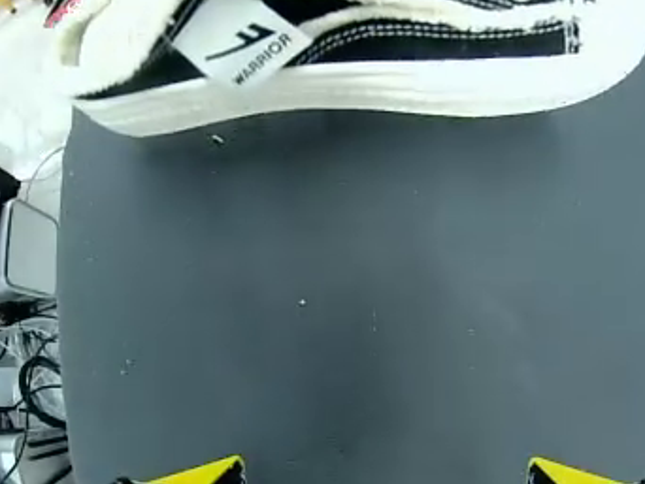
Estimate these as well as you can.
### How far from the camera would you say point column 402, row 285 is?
20.4 centimetres

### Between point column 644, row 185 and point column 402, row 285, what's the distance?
20.6 centimetres

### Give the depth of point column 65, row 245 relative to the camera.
22.1 centimetres

